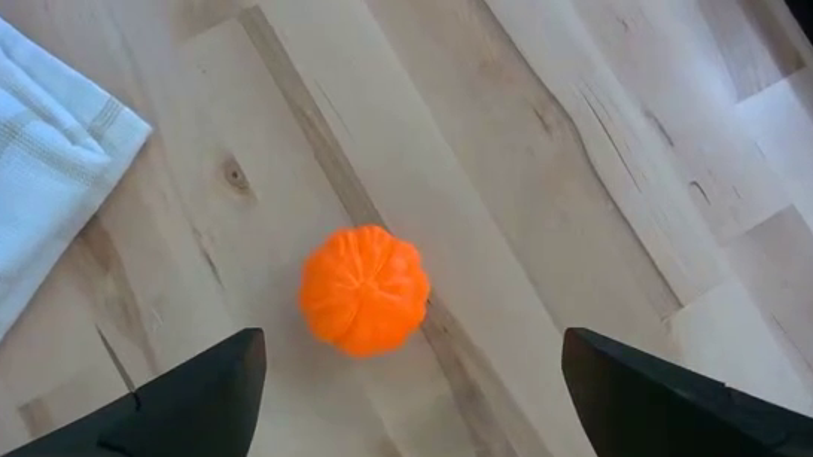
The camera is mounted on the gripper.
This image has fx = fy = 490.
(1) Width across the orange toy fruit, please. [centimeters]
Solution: 5.0
